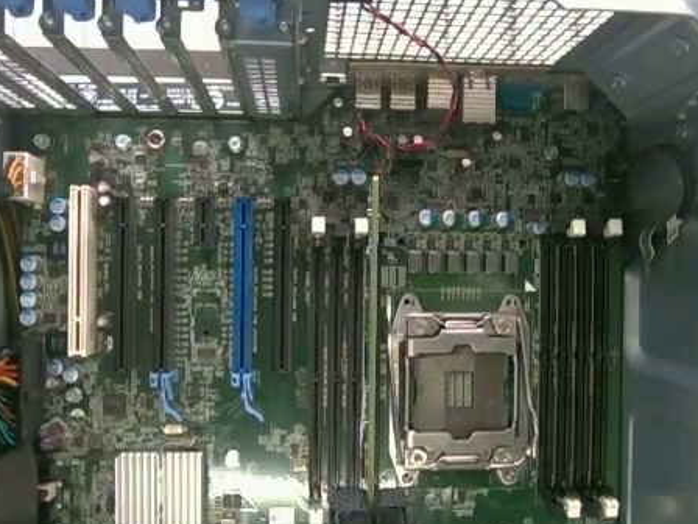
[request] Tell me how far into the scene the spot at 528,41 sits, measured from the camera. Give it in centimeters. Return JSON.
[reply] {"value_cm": 27}
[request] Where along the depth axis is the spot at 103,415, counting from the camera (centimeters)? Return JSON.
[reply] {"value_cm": 32}
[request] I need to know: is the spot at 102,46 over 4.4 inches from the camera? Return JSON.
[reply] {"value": true}
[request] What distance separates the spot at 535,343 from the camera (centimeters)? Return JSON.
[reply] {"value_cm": 33}
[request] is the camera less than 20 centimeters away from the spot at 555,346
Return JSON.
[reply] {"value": false}
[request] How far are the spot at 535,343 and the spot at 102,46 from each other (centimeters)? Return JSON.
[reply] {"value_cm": 25}
